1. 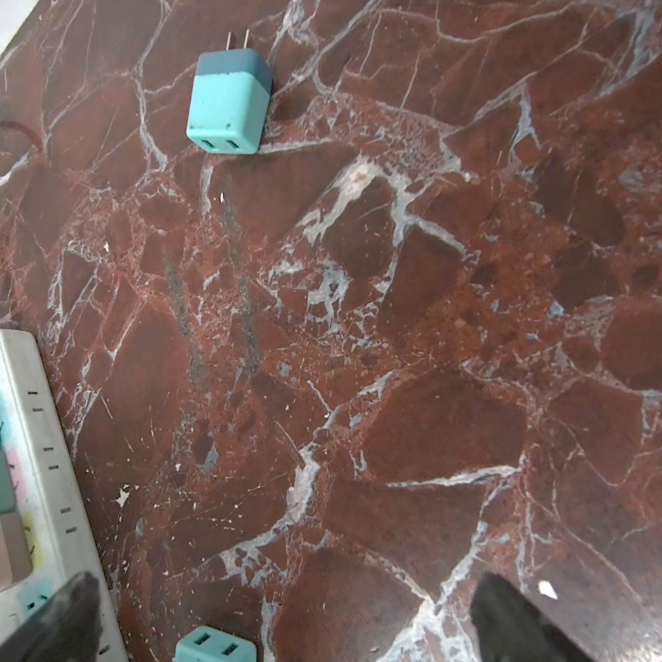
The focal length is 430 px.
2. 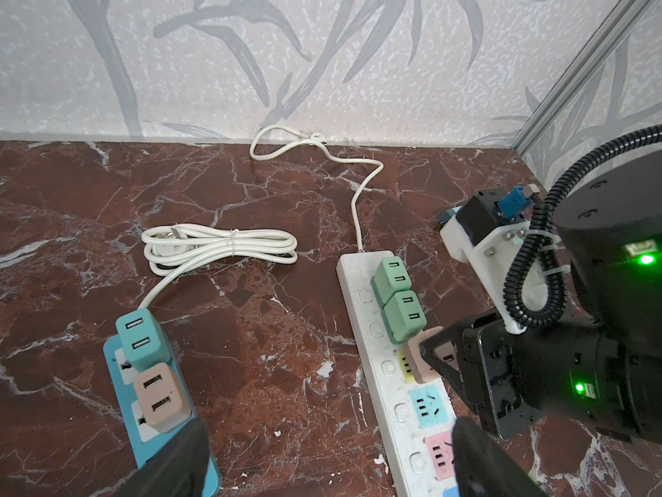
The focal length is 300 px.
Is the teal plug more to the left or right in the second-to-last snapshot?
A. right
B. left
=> B
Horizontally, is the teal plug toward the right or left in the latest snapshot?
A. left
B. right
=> A
